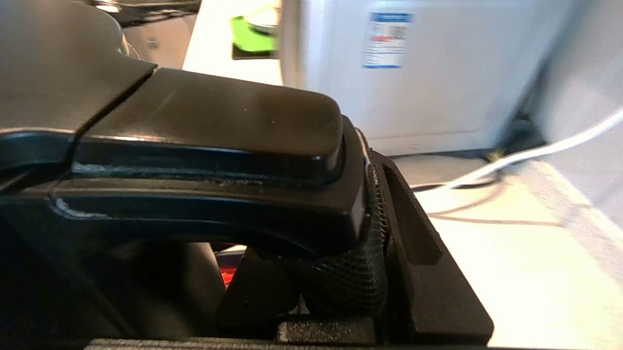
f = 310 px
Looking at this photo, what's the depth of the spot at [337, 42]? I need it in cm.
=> 36.5 cm
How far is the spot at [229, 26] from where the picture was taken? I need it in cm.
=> 95.8 cm
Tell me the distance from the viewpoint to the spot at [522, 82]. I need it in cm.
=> 45.2 cm
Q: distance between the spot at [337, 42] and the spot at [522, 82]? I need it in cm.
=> 28.9 cm
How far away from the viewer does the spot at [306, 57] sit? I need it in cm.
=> 37.2 cm
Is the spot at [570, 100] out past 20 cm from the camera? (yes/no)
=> yes
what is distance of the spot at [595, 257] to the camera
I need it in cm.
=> 42.2 cm
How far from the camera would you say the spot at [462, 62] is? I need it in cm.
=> 41.3 cm
